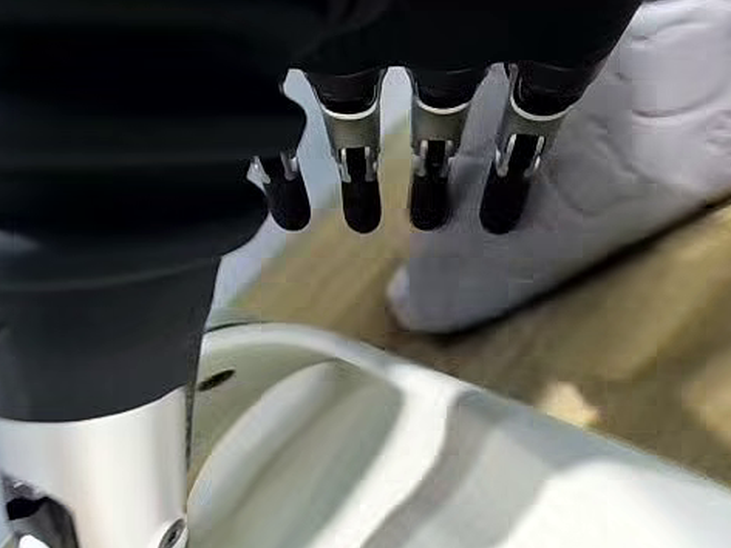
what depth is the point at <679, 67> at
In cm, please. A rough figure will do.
15 cm
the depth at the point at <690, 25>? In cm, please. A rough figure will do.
14 cm
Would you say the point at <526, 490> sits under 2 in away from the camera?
no
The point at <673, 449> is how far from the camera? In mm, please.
124 mm
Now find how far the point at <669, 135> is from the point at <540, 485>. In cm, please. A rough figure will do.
12 cm
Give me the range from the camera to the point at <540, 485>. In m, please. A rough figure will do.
0.10 m
